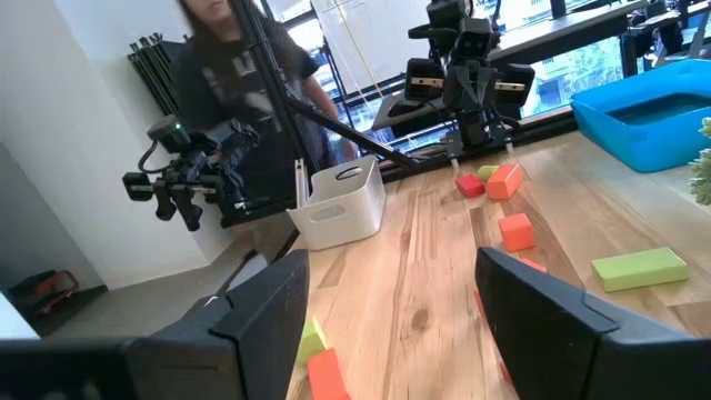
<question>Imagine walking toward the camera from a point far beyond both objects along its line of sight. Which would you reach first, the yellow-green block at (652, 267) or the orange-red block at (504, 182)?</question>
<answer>the orange-red block</answer>
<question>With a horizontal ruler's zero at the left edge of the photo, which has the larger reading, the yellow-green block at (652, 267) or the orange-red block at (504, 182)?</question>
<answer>the yellow-green block</answer>
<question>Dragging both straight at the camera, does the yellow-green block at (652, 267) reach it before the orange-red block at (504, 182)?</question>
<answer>yes</answer>
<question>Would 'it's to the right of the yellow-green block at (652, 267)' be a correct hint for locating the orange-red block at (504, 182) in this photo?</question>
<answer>no</answer>
